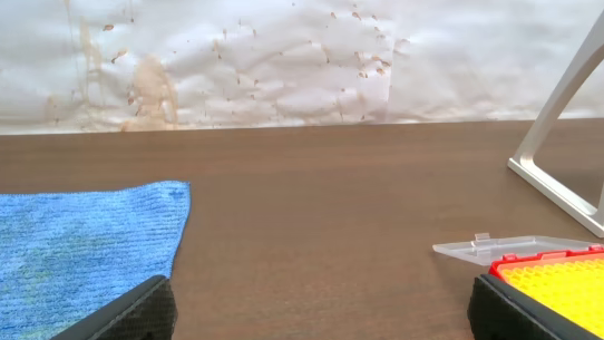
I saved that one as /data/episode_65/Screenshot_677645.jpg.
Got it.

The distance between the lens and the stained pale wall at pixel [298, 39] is fifty-six centimetres.
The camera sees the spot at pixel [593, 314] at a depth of twenty-four centimetres.
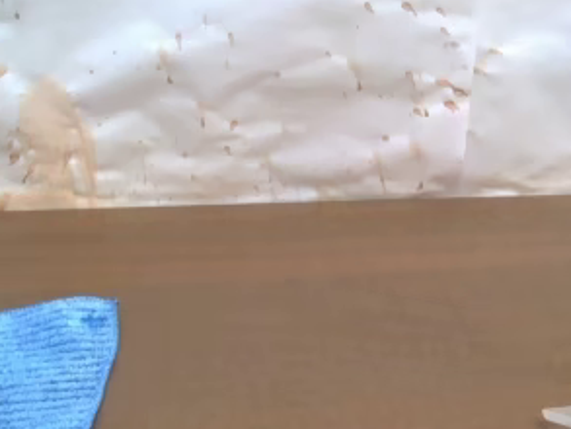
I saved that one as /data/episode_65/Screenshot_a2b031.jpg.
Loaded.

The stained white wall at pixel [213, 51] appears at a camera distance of fifty-seven centimetres.
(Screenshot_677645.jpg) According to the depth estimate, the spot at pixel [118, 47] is fifty-three centimetres from the camera.
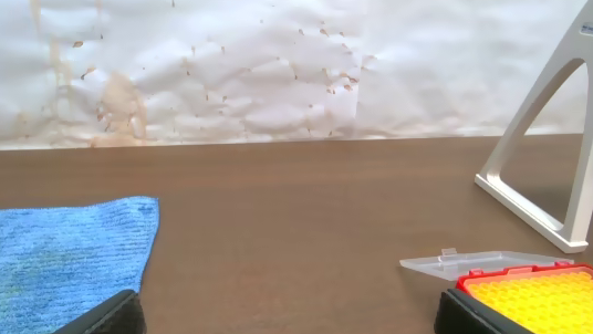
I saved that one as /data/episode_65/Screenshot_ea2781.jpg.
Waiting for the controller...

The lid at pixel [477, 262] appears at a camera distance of thirty-eight centimetres.
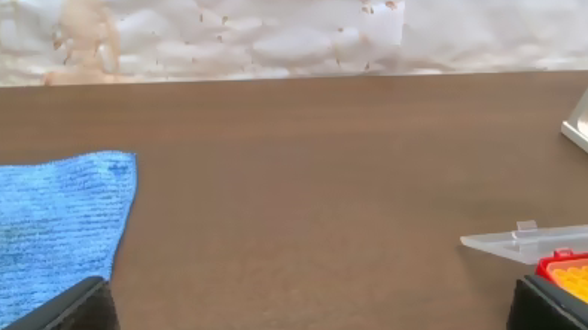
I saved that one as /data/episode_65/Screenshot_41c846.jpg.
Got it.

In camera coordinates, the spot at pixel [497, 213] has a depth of forty-one centimetres.
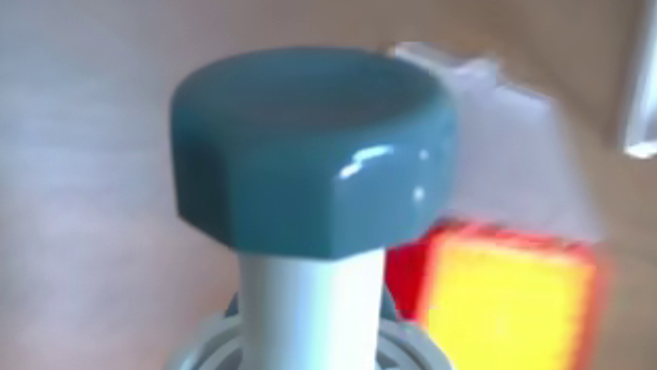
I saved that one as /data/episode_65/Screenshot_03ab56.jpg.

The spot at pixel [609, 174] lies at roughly forty-six centimetres from the camera.
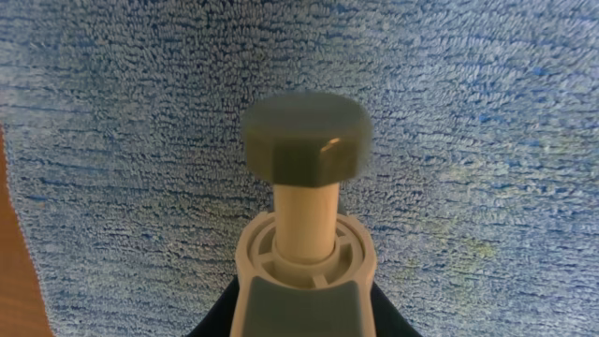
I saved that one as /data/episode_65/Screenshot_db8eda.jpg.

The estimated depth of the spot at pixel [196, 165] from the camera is eleven centimetres.
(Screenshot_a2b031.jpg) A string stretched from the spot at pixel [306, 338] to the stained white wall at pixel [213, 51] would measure twenty-eight centimetres.
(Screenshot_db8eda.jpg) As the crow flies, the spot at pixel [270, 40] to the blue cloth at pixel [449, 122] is six centimetres.
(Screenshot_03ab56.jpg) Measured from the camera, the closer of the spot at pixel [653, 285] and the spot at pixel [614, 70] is the spot at pixel [614, 70].
